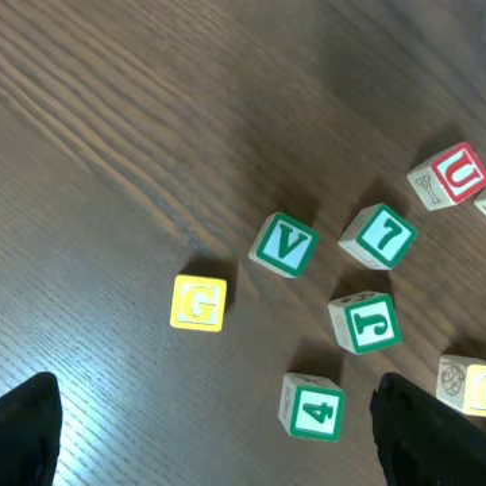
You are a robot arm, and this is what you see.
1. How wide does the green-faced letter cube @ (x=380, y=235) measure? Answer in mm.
38
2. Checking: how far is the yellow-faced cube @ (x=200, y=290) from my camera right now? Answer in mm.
254
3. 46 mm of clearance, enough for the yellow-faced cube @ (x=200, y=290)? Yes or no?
yes
